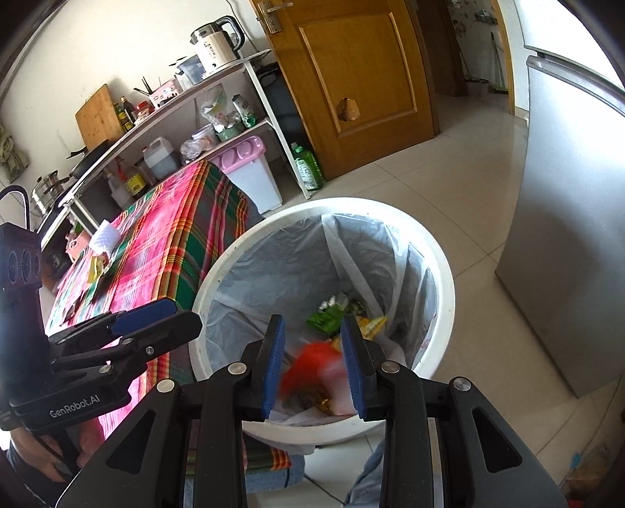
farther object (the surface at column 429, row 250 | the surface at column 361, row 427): surface at column 429, row 250
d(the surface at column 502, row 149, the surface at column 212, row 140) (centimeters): 165.9
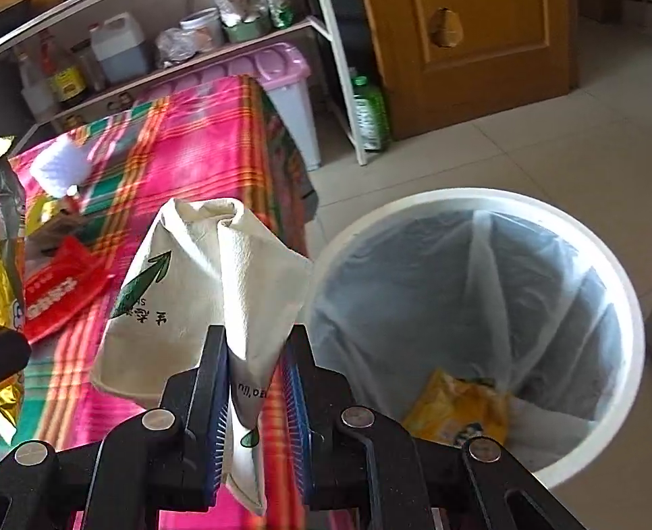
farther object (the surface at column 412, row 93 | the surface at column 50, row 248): surface at column 412, row 93
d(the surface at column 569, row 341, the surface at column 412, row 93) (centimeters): 104.2
